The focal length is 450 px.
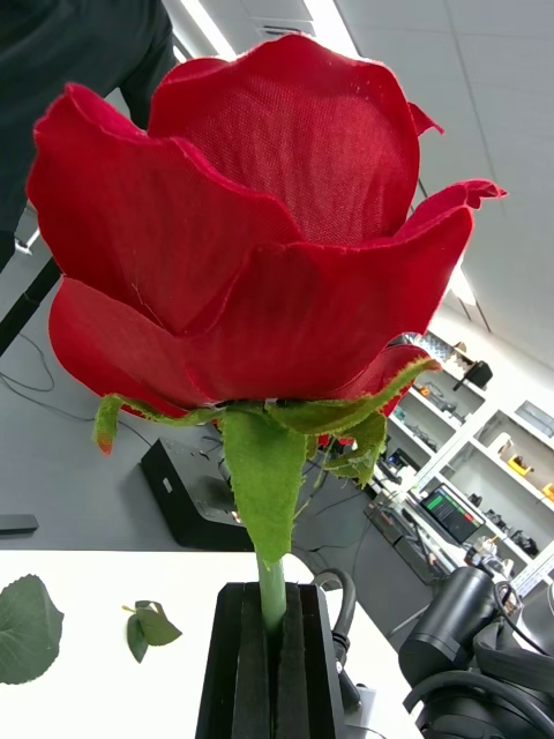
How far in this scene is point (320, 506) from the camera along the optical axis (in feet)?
13.041

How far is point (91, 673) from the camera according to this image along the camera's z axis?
1.476 feet

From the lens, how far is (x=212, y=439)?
3.594 meters

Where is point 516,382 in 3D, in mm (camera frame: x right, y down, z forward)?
(2919, 159, 5432)

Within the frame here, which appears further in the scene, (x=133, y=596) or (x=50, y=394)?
(x=50, y=394)

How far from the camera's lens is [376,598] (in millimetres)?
3257

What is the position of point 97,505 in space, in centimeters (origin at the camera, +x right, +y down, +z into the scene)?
(-76.6, 58.8, 195.2)

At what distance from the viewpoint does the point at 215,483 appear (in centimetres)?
250.3

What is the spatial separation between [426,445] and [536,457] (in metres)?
1.199

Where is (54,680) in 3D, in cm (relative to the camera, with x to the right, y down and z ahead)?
(-20.5, 29.1, 41.8)

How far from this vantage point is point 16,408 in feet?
6.895

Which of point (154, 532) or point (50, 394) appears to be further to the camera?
point (50, 394)

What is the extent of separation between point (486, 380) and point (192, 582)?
18.438ft

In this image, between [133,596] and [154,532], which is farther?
[154,532]

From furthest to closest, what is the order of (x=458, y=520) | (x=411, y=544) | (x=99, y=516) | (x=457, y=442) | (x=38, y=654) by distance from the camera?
1. (x=457, y=442)
2. (x=411, y=544)
3. (x=458, y=520)
4. (x=99, y=516)
5. (x=38, y=654)

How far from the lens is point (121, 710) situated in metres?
0.441

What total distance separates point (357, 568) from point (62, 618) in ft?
11.007

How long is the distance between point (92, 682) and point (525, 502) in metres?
5.528

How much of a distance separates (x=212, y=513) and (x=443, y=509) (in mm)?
1677

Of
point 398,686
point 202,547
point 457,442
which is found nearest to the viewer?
point 398,686

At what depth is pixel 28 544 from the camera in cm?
151.5

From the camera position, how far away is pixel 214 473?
102.05 inches

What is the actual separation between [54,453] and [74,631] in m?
1.747
